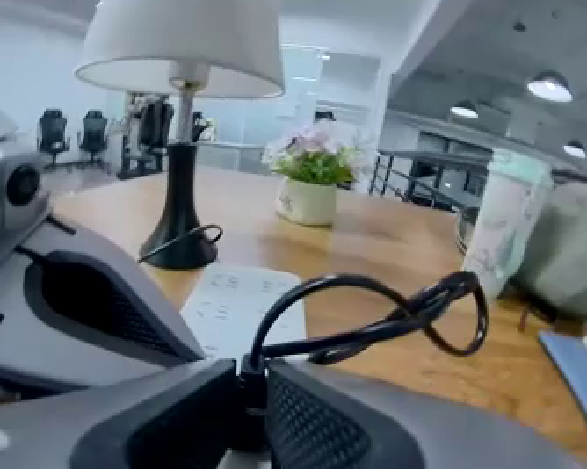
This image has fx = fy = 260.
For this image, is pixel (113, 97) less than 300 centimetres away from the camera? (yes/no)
no
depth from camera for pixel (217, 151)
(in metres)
3.361 metres
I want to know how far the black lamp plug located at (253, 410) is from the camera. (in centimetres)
10.4 centimetres
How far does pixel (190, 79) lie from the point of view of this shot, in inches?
9.2 inches
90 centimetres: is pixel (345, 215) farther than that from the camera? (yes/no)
no
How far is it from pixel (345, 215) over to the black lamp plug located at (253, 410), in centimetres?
53.4 centimetres
